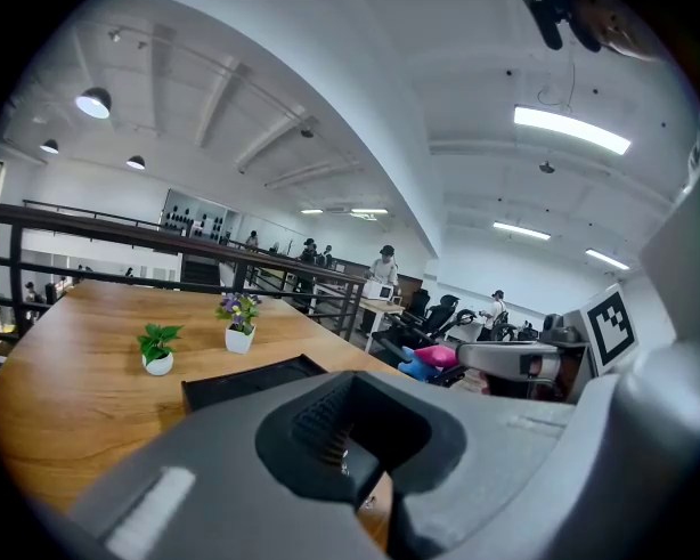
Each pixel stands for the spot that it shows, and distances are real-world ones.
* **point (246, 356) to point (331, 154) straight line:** 4.2 m
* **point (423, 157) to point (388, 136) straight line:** 1.1 m
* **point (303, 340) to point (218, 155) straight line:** 6.4 m
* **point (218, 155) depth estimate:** 3.8 m
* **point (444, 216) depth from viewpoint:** 3.7 m
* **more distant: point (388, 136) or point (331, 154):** Point (331, 154)
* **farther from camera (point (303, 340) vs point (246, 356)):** Point (303, 340)
